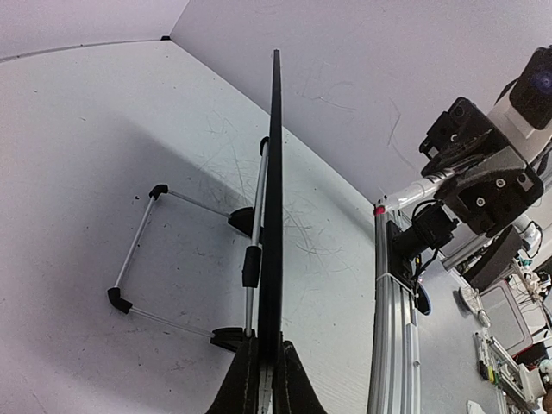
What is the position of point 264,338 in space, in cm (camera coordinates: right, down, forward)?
(-0.1, 3.9, 7.7)

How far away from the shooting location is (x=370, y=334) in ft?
1.29

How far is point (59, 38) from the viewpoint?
39.7 centimetres

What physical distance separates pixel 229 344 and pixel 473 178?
0.24m

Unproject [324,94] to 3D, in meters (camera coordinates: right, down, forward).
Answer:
(0.137, -0.261, 0.677)

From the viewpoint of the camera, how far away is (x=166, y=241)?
0.982ft

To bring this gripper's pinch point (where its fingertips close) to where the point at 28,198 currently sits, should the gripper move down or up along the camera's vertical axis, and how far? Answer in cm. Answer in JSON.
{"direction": "up", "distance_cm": 5.5}

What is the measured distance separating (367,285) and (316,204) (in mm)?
179

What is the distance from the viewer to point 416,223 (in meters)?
0.56

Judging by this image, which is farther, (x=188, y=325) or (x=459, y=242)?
(x=459, y=242)

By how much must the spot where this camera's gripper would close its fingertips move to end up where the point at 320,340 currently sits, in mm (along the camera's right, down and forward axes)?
(64, 119, 238)

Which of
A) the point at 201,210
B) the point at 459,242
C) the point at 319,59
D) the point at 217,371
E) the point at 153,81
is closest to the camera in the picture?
the point at 217,371

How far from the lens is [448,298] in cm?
65.1

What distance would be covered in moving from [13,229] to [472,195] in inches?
14.94

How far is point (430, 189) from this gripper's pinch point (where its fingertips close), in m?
0.12

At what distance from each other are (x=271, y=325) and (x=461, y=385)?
2.078 ft

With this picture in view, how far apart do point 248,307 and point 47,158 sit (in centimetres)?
27.8

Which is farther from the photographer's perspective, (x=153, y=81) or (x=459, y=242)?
(x=459, y=242)

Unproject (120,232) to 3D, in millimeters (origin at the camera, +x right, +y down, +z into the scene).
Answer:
(-150, 31, 270)

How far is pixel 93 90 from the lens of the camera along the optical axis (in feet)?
1.24

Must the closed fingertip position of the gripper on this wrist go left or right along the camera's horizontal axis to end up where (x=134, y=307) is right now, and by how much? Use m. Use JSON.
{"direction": "left", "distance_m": 0.119}

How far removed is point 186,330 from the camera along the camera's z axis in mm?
246

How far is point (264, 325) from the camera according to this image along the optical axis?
7.7 centimetres

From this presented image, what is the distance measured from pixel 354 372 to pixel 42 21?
2.373ft

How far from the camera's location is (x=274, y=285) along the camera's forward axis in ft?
0.27

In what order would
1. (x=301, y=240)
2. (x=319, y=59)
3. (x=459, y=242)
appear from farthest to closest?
(x=459, y=242), (x=319, y=59), (x=301, y=240)

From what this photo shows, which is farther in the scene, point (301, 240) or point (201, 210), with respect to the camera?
point (301, 240)
